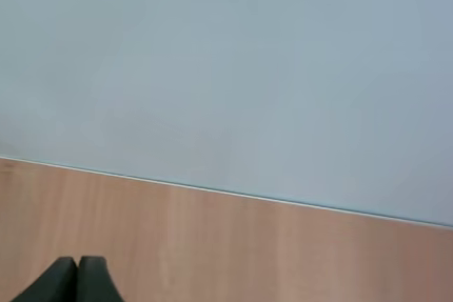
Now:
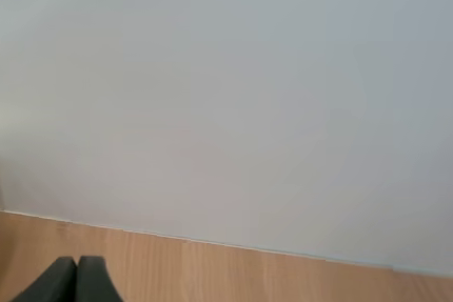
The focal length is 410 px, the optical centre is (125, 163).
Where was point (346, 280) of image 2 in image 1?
[394, 243]
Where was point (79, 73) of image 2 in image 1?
out of view
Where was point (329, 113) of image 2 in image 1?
[437, 18]
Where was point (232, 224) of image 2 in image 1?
[239, 169]
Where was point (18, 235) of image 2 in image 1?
out of view
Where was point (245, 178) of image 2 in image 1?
[261, 117]
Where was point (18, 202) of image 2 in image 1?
out of view
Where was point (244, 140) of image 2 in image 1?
[262, 65]
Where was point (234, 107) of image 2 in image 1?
[244, 10]
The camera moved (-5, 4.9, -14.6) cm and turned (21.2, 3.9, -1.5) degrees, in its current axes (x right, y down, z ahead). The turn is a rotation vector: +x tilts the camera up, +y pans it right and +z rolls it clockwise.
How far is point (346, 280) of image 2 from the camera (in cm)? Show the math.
Match in image 1: (394, 243)
Lens distortion: small
Without the rotation = (394, 243) rotated by (-21.2, -3.9, 1.5) degrees = (390, 421)
Disparity in y = 421 - 280 = 141 px
Pixels from centre = 421 - 163 = 258 px
Depth = (focal length * move down - pixels from centre * move ahead) / disparity = (410 * 4.9 - 258 * (-14.6)) / 141 = (2009 - (-3766.8)) / 141 = 5775.8 / 141 = 41.0 cm
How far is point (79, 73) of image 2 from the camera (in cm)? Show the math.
Match in image 1: out of view, so can't triangulate
Estimated depth ~ 33.4 cm
